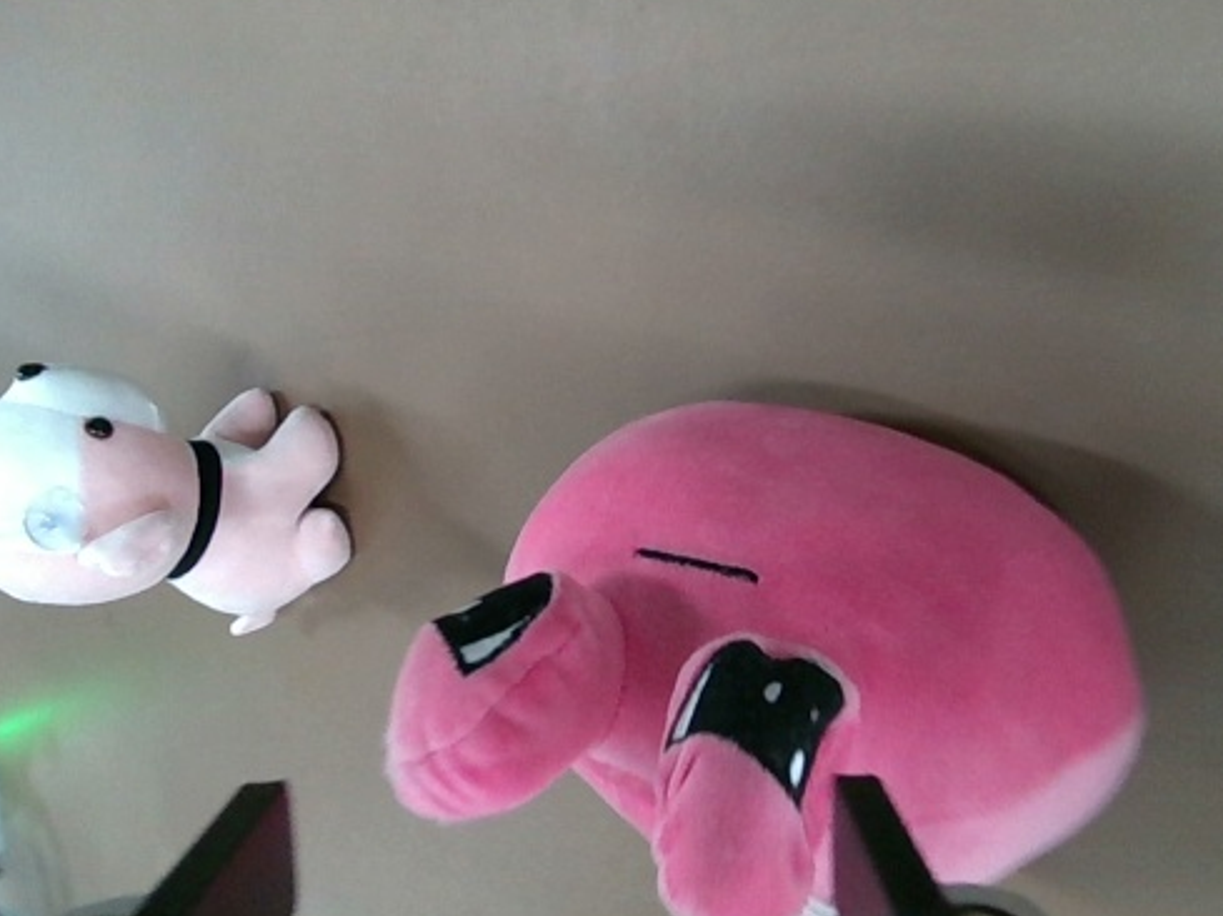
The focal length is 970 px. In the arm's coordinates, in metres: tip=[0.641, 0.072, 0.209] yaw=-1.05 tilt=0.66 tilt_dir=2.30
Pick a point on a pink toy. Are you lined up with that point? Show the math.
Pink toy: at (756, 604)
Spot straight below the gripper: (676, 715)
Error right in the picture ≈ -0.004 m
Error up in the picture ≈ 0.009 m
Picture right, in the arm's axes = (cos(yaw), sin(yaw)) = (cos(-1.05), sin(-1.05)) = (0.498, -0.867)
Picture up, in the arm's axes = (-sin(yaw), cos(yaw)) = (0.867, 0.498)
Move = error right × picture right + error up × picture up = -0.004 × (0.498, -0.867) + 0.009 × (0.867, 0.498) = (0.006, 0.008) m
Target = tip + move = (0.641, 0.072) + (0.006, 0.008) = (0.647, 0.080) m
Distance to move = √(0.006² + 0.008²) = 0.010 m
Lined up (within 0.02 m)? 0.010 < 0.02, so yes
